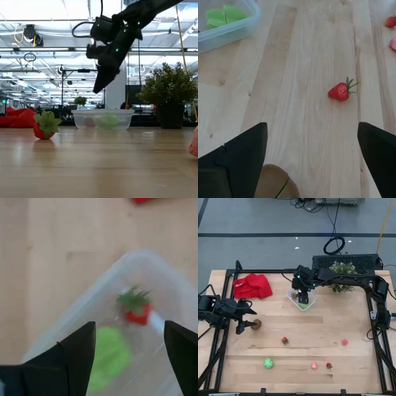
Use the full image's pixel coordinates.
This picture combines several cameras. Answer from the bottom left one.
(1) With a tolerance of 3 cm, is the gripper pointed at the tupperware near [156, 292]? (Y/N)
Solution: N
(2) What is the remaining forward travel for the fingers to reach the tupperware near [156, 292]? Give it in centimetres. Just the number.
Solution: 11.7
